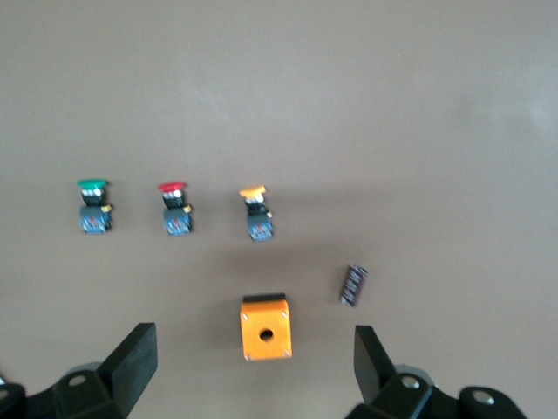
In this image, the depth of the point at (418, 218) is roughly 0.55 m.
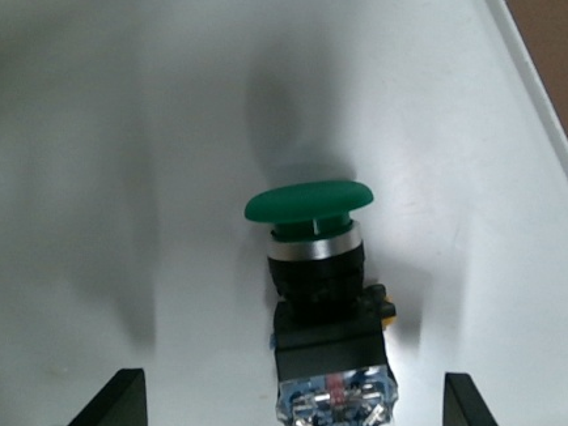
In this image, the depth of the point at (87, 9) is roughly 0.18 m.
